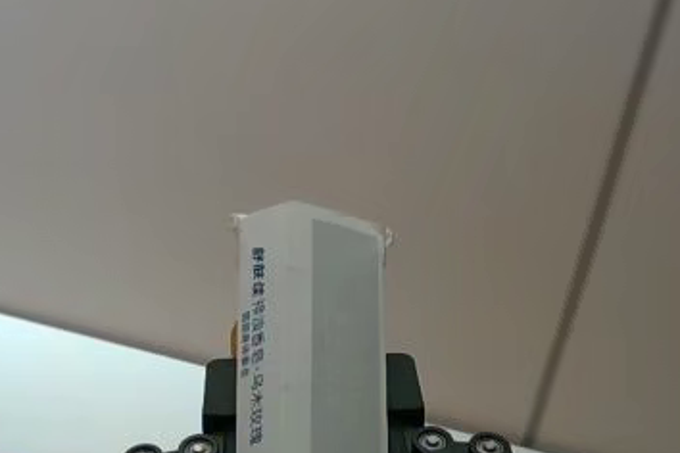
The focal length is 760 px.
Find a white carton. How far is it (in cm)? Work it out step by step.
Pixel: (314, 367)
Edges: (237, 374), (385, 366)
Size in the image = √((385 - 237)² + (374 - 366)²) = 148 px
Actual size ≈ 3.0 cm
Depth = focal length · actual size / size in the image = 760 · 3.0 / 148 = 15.4 cm
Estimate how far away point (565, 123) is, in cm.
43.6
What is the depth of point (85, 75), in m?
0.531
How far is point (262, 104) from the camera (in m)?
0.498
